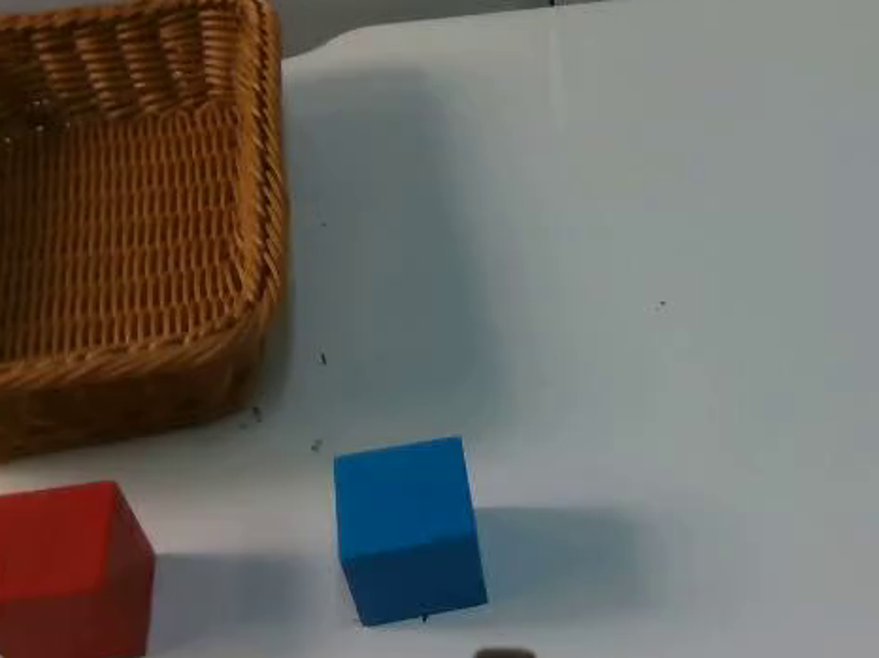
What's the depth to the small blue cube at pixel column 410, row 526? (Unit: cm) roughly 42.1 centimeters
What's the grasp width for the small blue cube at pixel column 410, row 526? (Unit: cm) roughly 5.0 centimeters
